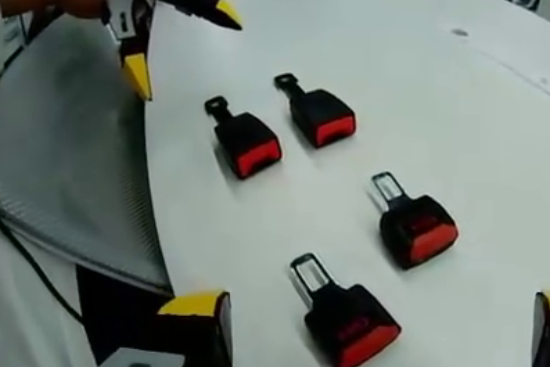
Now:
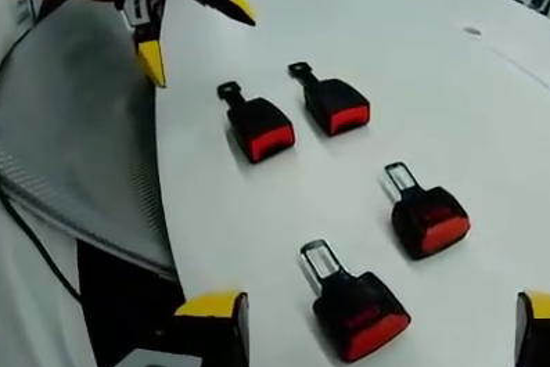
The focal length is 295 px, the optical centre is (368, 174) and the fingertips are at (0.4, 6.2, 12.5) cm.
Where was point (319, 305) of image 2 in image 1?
[310, 318]
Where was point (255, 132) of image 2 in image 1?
[242, 148]
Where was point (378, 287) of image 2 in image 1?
[368, 299]
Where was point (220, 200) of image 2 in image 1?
[211, 217]
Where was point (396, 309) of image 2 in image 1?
[386, 320]
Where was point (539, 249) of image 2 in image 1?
[531, 252]
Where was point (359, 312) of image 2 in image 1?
[350, 324]
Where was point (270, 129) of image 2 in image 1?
[257, 144]
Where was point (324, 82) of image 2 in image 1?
[310, 93]
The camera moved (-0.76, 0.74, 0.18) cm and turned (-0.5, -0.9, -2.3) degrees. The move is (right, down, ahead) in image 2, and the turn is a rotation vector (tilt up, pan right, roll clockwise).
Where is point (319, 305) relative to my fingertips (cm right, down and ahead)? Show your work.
In image 1: (310, 318)
Lens distortion: too large to triangulate
Depth ≈ 17.9 cm
Right of the camera ≈ -3.2 cm
Down from the camera ≈ 8.6 cm
Offset = (right, down, depth) - fingertips = (-3.2, 8.6, 17.9) - (0.4, 6.2, 12.5) = (-3.6, 2.4, 5.4) cm
Between the fingers? no
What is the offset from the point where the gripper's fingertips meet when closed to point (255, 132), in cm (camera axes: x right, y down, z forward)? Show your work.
In image 1: (242, 148)
Lens distortion: small
Corrected for the turn = (242, 148) rotated by (0.5, 0.9, 2.3) degrees = (249, 141)
Parallax in y = 141 - 132 = 9 px, too small to triangulate
Depth ≈ 25.9 cm
Right of the camera ≈ -10.5 cm
Down from the camera ≈ -4.0 cm
Offset = (right, down, depth) - fingertips = (-10.5, -4.0, 25.9) - (0.4, 6.2, 12.5) = (-10.9, -10.2, 13.4) cm
Between the fingers? no
